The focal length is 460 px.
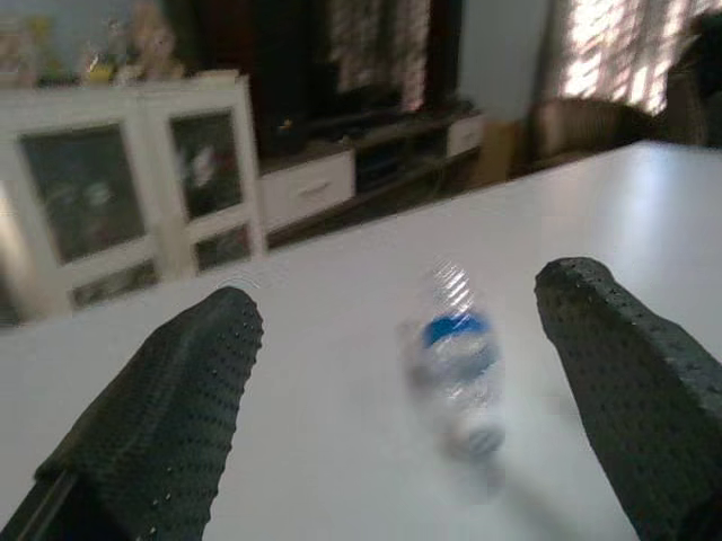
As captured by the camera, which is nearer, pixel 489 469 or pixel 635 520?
pixel 635 520

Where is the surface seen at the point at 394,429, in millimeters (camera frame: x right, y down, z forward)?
(19, 108, 308)

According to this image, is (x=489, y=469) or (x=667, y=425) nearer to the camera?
(x=667, y=425)

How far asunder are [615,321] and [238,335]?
2.66 inches

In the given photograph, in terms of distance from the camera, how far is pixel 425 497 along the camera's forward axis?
26.2 cm

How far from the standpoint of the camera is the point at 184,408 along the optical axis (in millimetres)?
67

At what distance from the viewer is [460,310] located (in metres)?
0.344

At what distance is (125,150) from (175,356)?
1159mm

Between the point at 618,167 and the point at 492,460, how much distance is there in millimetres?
856

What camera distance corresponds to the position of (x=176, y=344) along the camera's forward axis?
73 millimetres

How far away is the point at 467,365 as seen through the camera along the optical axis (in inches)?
13.02

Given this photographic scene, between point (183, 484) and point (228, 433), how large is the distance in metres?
0.018

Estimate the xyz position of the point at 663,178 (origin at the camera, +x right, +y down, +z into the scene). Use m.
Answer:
(0.568, -0.174, 0.871)

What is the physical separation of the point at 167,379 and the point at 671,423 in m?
0.070

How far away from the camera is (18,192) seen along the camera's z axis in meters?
0.916

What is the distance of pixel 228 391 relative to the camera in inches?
3.30

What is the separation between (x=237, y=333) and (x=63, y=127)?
1086mm

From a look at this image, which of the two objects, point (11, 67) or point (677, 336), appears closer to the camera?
point (677, 336)

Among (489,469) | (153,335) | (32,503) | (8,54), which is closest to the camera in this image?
(32,503)

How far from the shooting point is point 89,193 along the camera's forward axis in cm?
104.1

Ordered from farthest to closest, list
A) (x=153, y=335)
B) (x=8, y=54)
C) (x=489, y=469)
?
(x=8, y=54) > (x=489, y=469) > (x=153, y=335)

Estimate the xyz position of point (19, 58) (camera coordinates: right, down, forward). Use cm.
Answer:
(-76.8, -47.0, 101.3)

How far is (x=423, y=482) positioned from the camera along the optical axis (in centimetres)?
27.1
